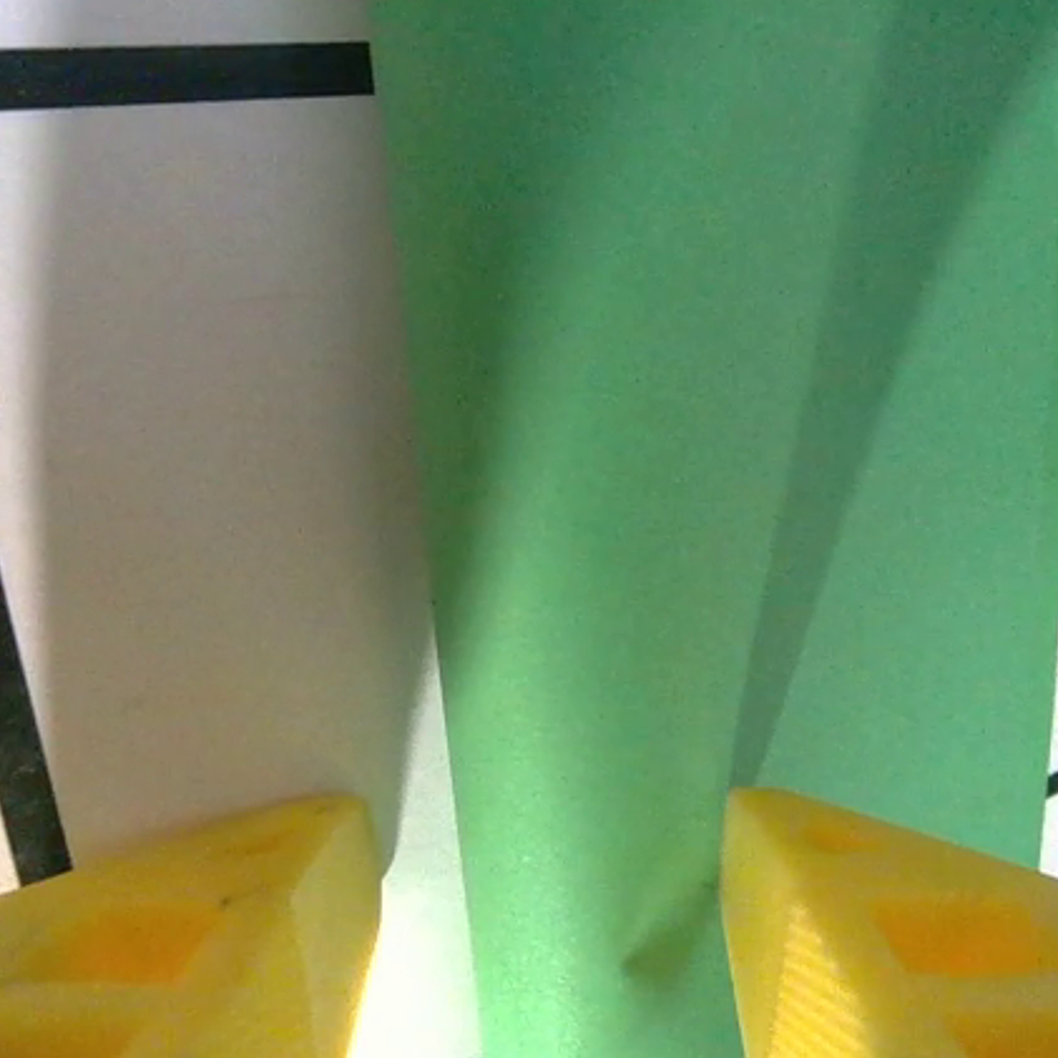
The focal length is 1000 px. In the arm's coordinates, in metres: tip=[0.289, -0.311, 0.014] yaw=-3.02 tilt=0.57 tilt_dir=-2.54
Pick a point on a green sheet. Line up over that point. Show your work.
Green sheet: at (742, 126)
Where the gripper would land: (522, 818)
Gap right in the image ≈ 0.022 m
Gap up in the image ≈ 0.065 m
Image right, in the arm's axes = (cos(yaw), sin(yaw)) = (cos(-3.02), sin(-3.02)) = (-0.993, -0.121)
Image up, in the arm's axes = (-sin(yaw), cos(yaw)) = (0.121, -0.993)
Move = gap right · image right + gap up · image up = 0.022 · (-0.993, -0.121) + 0.065 · (0.121, -0.993) = (-0.014, -0.067) m
Target = tip + move = (0.289, -0.311) + (-0.014, -0.067) = (0.275, -0.378) m
Distance to move = √((-0.014)² + (-0.067)²) = 0.068 m
Lined up to begin with (within 0.02 m)? 0.068 ≥ 0.02, so no
